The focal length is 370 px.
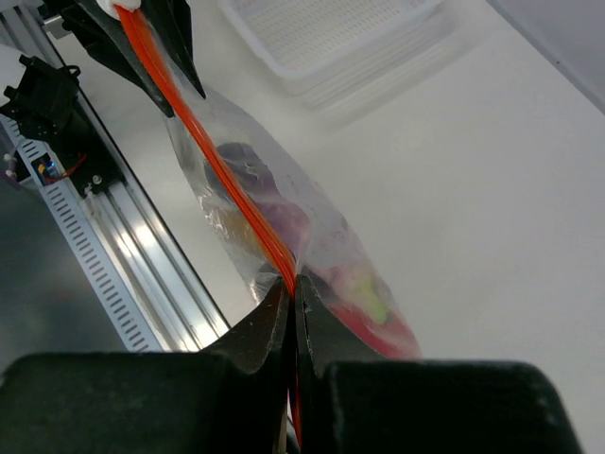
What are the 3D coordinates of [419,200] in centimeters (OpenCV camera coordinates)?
(18.1, -4.7, 57.4)

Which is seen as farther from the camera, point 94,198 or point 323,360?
point 94,198

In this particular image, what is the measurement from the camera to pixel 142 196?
566mm

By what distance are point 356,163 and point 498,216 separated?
0.767 feet

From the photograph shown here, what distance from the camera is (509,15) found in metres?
0.677

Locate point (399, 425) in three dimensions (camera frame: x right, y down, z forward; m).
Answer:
(0.008, 0.016, 0.030)

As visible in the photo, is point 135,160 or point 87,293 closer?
point 87,293

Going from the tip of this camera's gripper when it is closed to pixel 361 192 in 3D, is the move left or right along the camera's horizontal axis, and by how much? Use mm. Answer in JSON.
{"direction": "right", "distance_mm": 95}

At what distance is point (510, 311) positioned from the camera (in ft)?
1.737

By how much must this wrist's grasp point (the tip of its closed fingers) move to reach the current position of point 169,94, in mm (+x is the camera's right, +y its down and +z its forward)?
(-52, -78, 6)

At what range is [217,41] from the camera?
25.57 inches

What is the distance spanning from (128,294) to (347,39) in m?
0.553

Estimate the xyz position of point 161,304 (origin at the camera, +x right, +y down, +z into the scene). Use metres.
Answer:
(-0.200, 0.104, 0.522)

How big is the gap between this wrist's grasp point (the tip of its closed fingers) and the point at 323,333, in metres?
0.062

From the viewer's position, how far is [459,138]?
60.6 centimetres

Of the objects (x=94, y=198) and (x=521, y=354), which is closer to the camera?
(x=521, y=354)

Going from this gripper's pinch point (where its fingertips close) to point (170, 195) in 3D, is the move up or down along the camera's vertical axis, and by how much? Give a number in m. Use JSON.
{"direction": "up", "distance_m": 0.074}

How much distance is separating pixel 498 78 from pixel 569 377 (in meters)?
0.489

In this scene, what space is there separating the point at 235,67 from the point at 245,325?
63.0 cm

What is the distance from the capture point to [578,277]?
54.6cm

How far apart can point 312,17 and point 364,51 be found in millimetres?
122

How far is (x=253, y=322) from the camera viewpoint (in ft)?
0.307

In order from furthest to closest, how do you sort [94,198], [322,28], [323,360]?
[322,28] → [94,198] → [323,360]

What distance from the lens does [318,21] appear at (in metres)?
0.659

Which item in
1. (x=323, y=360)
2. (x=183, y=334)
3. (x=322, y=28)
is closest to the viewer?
(x=323, y=360)

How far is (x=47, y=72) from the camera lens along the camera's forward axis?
0.464 metres

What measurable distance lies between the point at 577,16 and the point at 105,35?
0.718m
